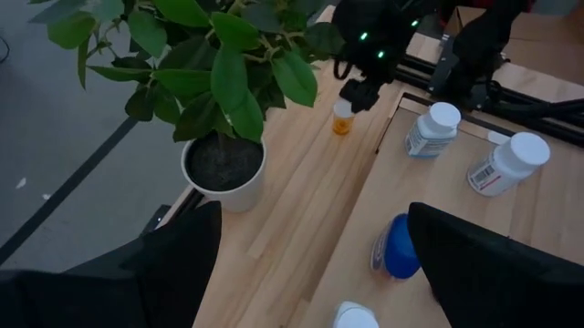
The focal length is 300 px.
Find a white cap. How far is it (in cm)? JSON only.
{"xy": [443, 117], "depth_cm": 37.6}
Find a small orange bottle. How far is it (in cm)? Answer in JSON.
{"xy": [343, 117], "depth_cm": 58.6}
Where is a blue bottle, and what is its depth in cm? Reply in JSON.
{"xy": [394, 259], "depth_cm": 29.6}
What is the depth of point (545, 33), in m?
1.592
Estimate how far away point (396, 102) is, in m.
0.672
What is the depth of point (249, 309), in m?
0.480
